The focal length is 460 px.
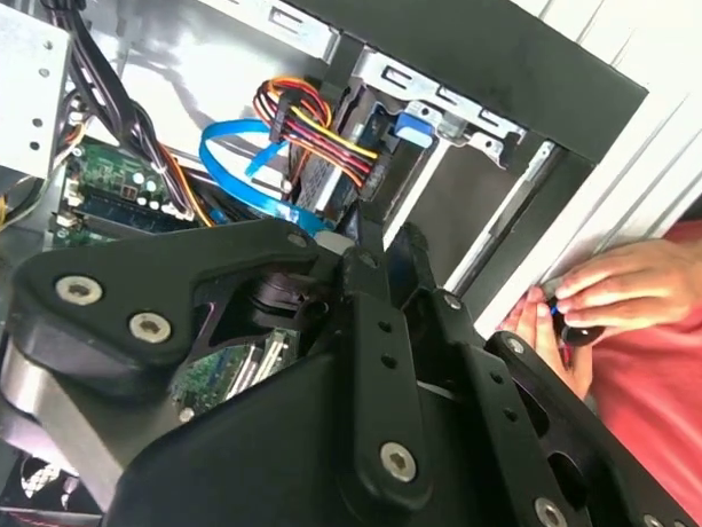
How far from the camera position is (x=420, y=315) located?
0.123 metres

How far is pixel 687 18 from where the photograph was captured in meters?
0.351

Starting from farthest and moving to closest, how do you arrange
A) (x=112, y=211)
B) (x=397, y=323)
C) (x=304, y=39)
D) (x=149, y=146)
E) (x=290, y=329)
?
(x=112, y=211) > (x=149, y=146) > (x=304, y=39) > (x=290, y=329) > (x=397, y=323)

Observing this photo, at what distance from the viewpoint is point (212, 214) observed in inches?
12.65

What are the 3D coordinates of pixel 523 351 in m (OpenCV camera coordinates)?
(0.045, 0.023, 0.117)

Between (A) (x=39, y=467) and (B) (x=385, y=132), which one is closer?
(B) (x=385, y=132)

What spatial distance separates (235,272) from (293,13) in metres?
0.114

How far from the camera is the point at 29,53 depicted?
16.2 cm

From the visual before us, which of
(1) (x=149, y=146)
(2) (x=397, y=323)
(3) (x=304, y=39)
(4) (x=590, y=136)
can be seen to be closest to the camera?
(2) (x=397, y=323)

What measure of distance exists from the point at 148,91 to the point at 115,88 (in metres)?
0.129

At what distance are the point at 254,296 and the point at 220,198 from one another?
0.219m

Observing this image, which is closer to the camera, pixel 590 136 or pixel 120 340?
pixel 120 340

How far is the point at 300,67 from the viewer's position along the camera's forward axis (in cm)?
32.9

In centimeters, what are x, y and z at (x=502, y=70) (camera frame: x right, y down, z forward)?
(6.0, -7.7, 17.9)

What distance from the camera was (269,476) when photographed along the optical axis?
0.061 meters

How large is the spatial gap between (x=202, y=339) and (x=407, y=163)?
15.1 cm

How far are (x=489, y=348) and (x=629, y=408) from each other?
0.692 meters

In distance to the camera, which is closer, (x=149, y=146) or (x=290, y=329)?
(x=290, y=329)

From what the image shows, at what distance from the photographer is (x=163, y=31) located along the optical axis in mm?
304

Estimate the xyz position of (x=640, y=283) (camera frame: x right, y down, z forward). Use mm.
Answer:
(273, 19, 423)

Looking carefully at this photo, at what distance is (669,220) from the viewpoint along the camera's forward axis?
461 millimetres

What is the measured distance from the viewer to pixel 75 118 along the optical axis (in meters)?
0.282

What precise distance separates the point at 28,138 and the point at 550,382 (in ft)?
0.668
